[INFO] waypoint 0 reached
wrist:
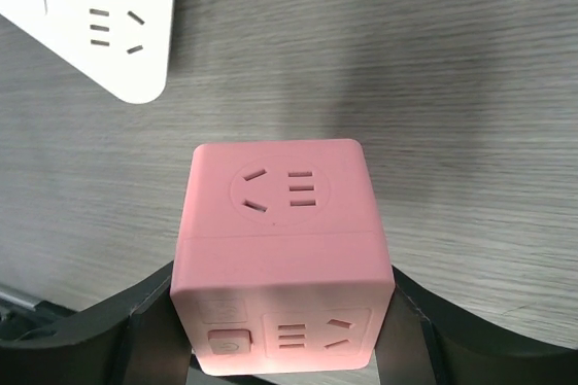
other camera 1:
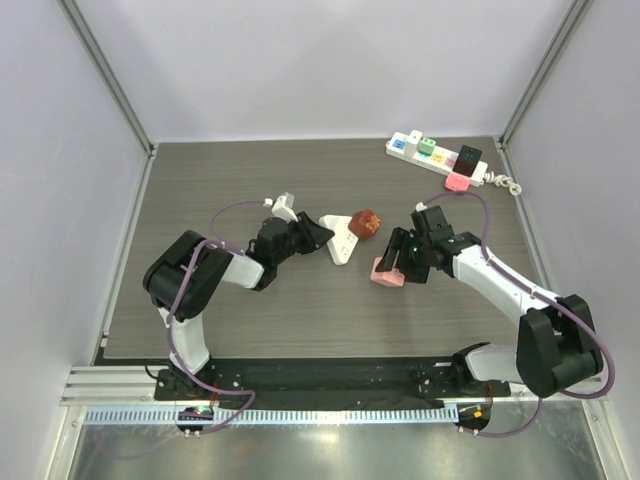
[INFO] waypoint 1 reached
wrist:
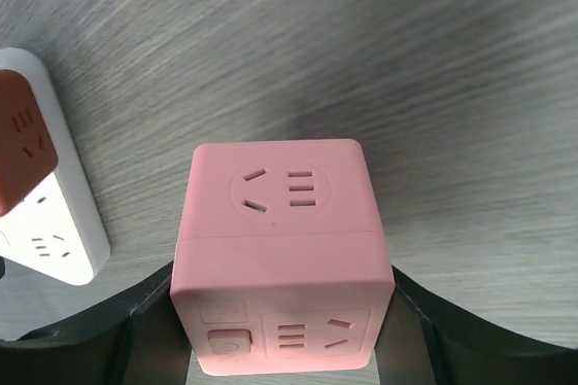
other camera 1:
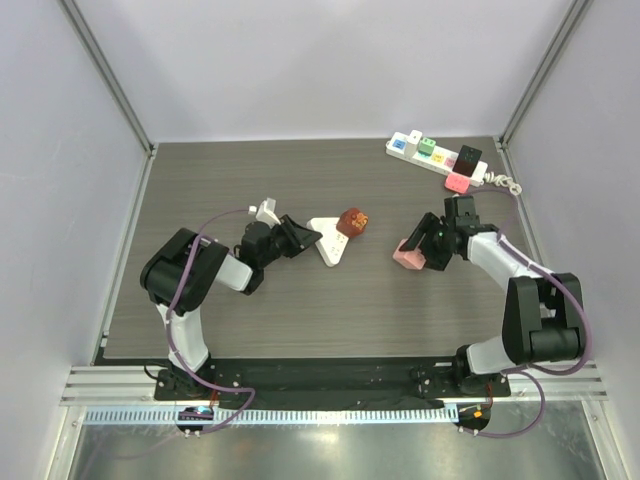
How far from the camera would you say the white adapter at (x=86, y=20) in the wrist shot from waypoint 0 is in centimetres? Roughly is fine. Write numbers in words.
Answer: sixteen centimetres
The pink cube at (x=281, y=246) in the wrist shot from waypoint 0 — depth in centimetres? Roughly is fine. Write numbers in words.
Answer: eleven centimetres
